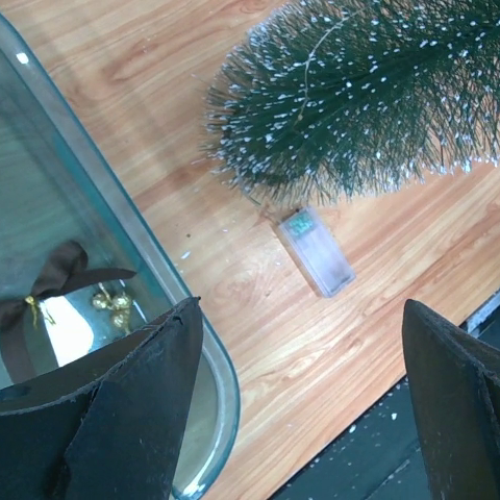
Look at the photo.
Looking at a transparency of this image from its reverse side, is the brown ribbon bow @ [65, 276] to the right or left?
right
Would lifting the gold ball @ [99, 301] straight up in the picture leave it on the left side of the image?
yes
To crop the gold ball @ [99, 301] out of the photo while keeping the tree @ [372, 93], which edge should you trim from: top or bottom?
bottom
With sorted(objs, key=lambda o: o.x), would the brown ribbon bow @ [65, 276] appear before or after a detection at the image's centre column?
before
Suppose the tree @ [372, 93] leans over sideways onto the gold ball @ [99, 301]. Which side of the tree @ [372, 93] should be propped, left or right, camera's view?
left
